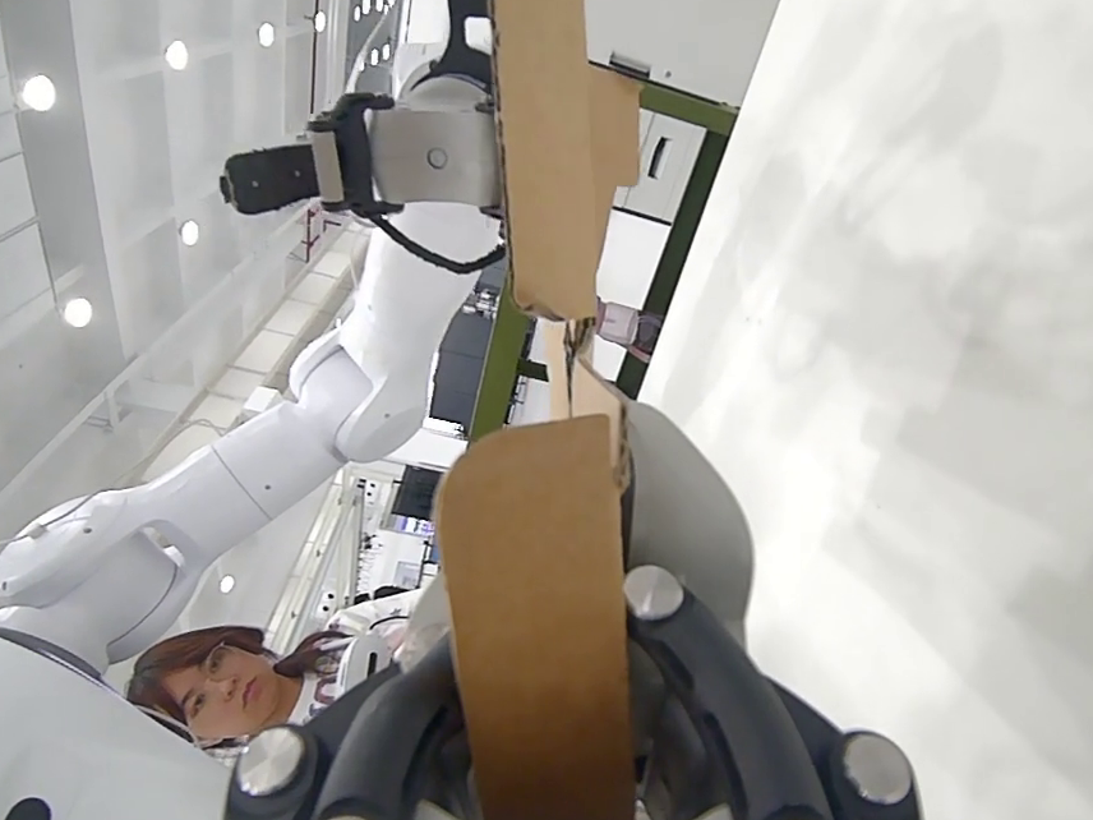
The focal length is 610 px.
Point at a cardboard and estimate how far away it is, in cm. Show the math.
Position in the image: (529, 515)
Opposite edges: (455, 640), (625, 631)
Apparent size = √((625 - 455)² + (640 - 631)²) = 170 px
Real size ≈ 2.2 cm
Distance from the camera = focal length · real size / apparent size = 610 · 2.2 / 170 = 7.9 cm
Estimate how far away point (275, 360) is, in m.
5.78
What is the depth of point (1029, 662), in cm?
18.6
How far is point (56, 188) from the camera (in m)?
3.97
